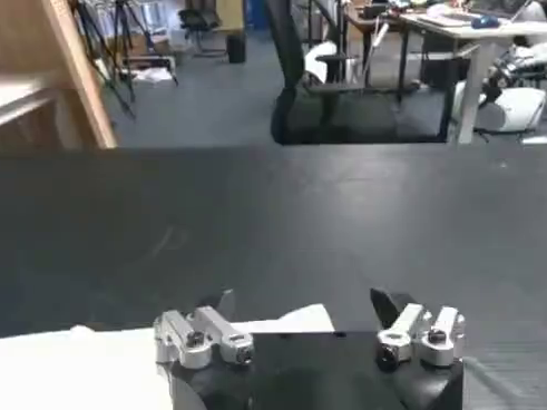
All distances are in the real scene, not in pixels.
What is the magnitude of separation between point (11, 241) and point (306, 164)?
328 millimetres

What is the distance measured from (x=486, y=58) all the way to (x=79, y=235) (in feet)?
4.86

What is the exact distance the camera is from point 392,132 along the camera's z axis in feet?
5.07

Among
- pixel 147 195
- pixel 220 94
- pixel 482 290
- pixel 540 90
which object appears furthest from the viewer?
pixel 220 94

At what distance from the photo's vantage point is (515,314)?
0.25 metres

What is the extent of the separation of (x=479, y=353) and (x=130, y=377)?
0.22 metres

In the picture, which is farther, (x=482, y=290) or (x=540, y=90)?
(x=540, y=90)

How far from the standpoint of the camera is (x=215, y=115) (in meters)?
3.31

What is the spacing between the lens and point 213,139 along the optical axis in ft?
9.30

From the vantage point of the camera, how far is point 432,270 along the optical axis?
0.29 meters

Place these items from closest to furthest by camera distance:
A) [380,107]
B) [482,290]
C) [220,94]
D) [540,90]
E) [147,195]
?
1. [482,290]
2. [147,195]
3. [380,107]
4. [540,90]
5. [220,94]

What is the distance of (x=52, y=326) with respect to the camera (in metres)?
0.27

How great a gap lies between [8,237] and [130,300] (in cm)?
18.2

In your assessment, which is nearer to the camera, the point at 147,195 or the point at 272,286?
the point at 272,286

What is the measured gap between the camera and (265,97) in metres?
3.71

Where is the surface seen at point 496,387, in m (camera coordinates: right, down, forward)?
(0.130, 0.106, 0.204)

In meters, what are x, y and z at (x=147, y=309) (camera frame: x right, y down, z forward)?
(-0.095, 0.078, 0.275)

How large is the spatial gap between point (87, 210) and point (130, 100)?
374.4 centimetres

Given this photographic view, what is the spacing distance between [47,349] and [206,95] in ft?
12.66

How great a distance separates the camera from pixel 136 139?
9.552 ft

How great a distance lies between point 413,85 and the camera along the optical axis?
139.76 inches

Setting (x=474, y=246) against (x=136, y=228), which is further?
(x=136, y=228)

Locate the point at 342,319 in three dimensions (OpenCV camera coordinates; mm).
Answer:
(49, 80, 254)
